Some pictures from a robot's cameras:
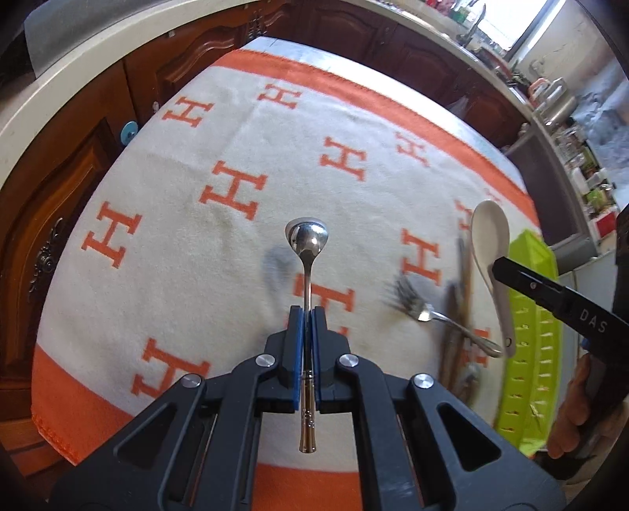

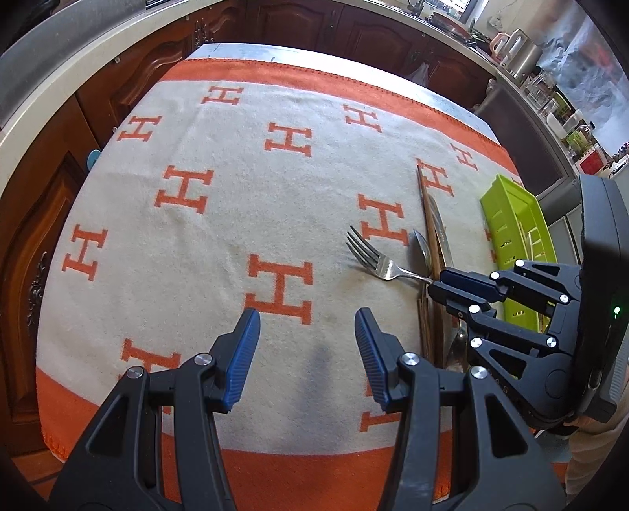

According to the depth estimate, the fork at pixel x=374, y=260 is 18.6 cm from the camera.
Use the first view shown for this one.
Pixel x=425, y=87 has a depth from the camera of 75.7 cm.
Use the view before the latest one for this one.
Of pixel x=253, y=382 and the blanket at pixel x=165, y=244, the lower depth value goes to pixel x=253, y=382.
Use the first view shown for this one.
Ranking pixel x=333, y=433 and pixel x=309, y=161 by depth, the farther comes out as pixel x=309, y=161.
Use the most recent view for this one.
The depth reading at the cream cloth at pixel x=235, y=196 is 18.6 cm.
